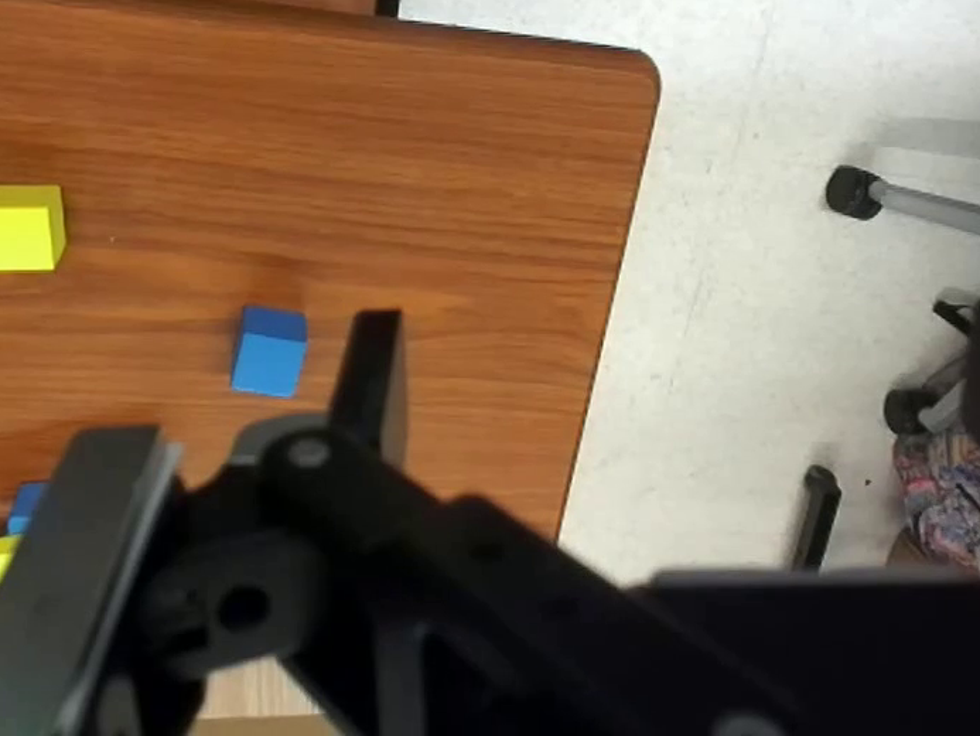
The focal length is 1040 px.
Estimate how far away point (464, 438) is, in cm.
53.7
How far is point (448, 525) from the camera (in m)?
0.095
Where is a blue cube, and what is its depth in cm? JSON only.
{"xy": [269, 355], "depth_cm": 46.1}
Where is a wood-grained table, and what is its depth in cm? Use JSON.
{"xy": [316, 154], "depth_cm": 46.1}
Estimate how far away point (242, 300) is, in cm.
48.3
